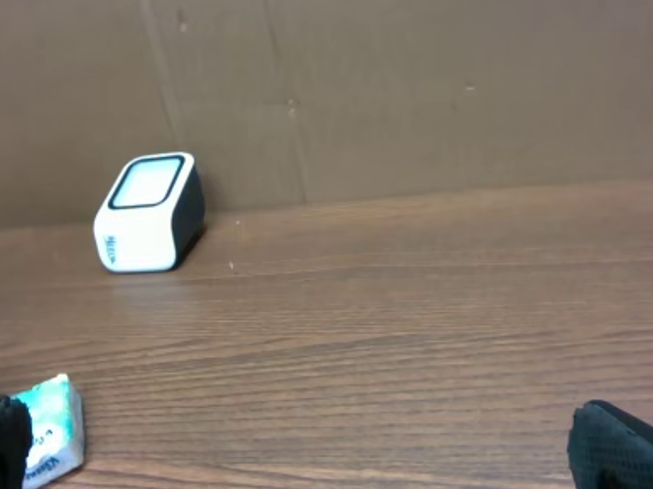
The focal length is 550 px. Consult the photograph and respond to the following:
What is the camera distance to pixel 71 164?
700mm

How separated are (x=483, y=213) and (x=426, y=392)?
0.858 ft

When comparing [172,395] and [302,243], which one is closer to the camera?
[172,395]

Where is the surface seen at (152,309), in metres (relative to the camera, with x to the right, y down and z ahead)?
(-0.160, 0.059, 0.499)

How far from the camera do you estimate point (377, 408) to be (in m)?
0.349

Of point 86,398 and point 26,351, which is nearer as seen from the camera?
point 86,398

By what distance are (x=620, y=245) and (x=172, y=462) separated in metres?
0.390

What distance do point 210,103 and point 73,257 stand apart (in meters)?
0.240

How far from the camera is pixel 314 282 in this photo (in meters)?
0.493

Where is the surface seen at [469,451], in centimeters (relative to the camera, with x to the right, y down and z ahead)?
(7.9, 11.5, 31.0)

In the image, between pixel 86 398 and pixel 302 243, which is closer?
pixel 86 398

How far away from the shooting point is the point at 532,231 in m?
0.511

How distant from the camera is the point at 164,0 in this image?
22.54 inches

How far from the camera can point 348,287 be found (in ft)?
1.570

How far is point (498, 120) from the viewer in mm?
572

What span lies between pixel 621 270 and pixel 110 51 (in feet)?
1.857

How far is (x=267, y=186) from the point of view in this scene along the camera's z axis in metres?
0.659

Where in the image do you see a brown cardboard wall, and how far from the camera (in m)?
(453, 41), 0.542 m
